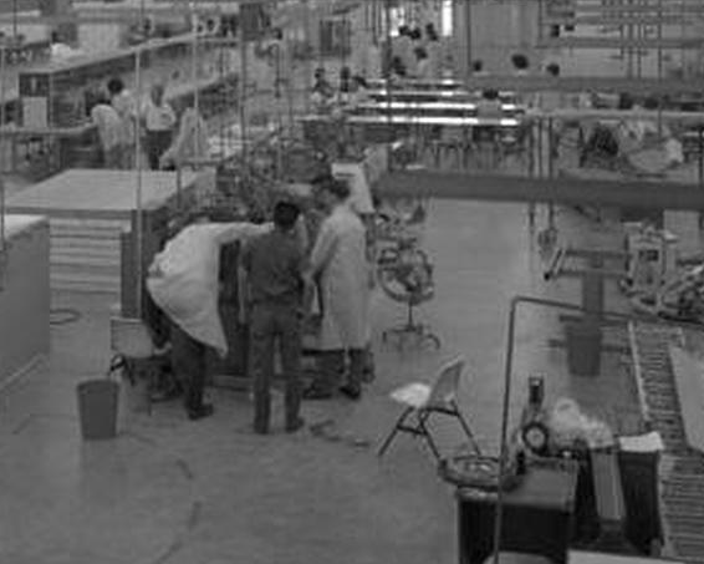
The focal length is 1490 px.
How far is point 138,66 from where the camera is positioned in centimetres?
1255

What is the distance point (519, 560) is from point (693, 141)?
40.0 ft

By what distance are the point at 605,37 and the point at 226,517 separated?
4.08 m

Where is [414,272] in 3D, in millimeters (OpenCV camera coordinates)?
(494, -80, 11815)

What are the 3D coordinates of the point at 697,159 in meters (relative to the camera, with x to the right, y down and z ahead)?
(4.39, -1.56, 19.19)

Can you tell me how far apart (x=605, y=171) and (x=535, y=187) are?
37.3 feet

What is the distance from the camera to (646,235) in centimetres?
1247

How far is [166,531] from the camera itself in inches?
305

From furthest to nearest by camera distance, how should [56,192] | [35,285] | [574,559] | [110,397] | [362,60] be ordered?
[362,60] → [56,192] → [35,285] → [110,397] → [574,559]

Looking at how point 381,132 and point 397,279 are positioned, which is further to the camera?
point 381,132

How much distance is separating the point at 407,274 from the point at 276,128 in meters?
4.12

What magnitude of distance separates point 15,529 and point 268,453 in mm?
1829

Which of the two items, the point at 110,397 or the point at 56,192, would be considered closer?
the point at 110,397

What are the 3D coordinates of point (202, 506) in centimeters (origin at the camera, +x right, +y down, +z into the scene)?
(-82, 121, 813)

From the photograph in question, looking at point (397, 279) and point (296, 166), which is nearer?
point (397, 279)

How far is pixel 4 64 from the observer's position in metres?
19.4

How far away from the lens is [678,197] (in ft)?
8.56

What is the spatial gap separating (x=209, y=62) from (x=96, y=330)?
12188 millimetres

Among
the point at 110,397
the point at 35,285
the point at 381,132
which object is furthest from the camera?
the point at 381,132

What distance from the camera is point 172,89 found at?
20364 mm

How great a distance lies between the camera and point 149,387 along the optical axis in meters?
9.99

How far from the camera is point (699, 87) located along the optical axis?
5.43m

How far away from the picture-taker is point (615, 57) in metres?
21.7
